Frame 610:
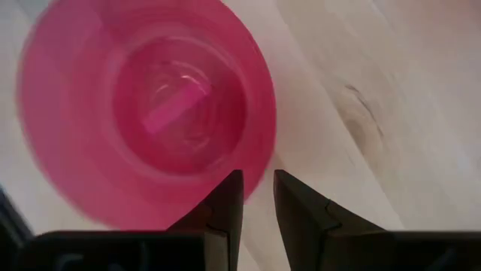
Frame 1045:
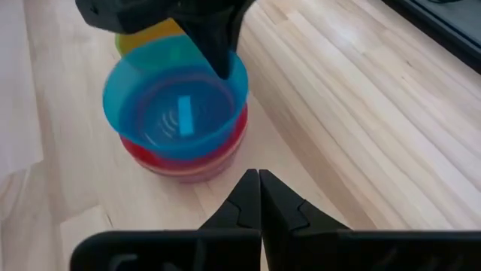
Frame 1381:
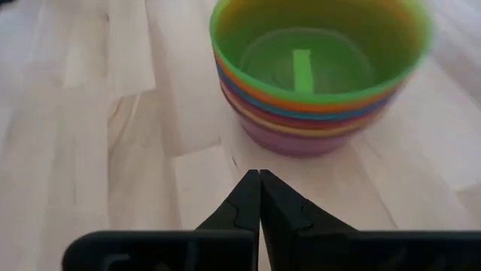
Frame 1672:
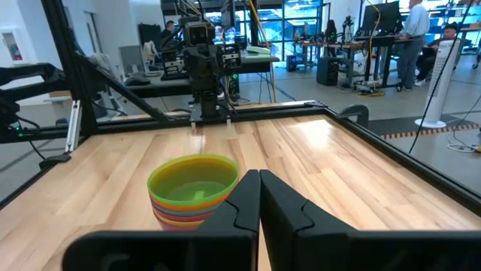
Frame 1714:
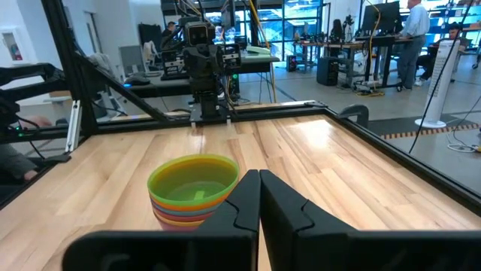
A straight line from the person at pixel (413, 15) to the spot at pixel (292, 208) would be 449.9 cm long.
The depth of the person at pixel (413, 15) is 341.1 cm.
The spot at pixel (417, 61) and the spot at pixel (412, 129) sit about 210.4 cm from each other.
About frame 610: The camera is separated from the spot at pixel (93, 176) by 16.9 cm.
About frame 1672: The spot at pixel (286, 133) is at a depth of 65.1 cm.
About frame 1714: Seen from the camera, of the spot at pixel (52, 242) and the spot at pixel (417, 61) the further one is the spot at pixel (417, 61).
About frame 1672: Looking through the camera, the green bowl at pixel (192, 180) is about 35.1 cm away.
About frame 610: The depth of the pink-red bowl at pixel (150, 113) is 15.5 cm.
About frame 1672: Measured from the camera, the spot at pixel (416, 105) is 325.4 cm away.
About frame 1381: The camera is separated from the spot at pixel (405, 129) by 18.6 cm.
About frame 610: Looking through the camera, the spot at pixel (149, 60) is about 14.9 cm away.
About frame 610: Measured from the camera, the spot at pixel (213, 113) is 14.8 cm away.
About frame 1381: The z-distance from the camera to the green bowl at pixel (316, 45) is 18.6 cm.
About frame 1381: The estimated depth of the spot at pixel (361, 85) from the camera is 16.6 cm.
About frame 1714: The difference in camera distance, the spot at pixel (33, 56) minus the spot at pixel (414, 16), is 92.8 cm.
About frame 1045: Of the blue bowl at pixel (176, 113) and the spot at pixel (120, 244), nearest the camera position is the spot at pixel (120, 244).
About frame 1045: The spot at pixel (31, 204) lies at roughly 24.5 cm from the camera.
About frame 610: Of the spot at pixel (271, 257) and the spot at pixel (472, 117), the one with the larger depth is the spot at pixel (271, 257).
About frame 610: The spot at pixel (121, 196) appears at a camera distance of 16.8 cm.
